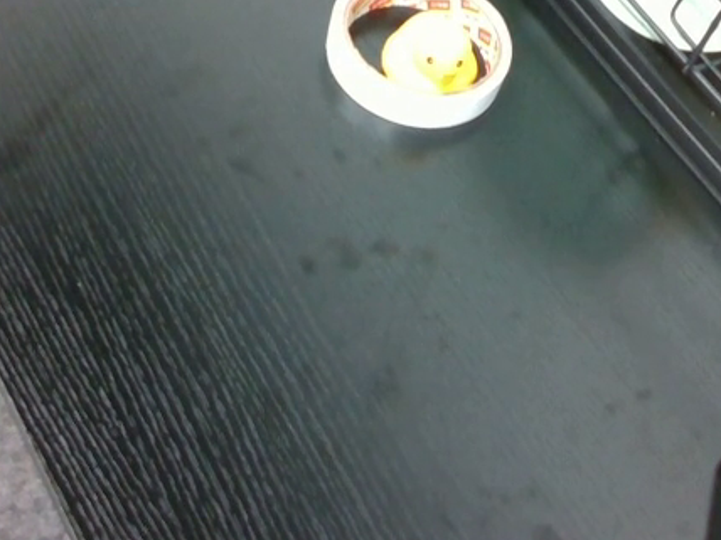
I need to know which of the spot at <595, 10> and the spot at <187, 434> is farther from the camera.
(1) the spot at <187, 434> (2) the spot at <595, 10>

(2)

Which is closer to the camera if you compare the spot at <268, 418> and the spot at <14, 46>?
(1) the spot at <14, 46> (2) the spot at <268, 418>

(2)

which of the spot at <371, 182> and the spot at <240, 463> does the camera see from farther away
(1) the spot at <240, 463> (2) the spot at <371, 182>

(2)

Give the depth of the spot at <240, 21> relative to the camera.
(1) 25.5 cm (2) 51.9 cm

(2)

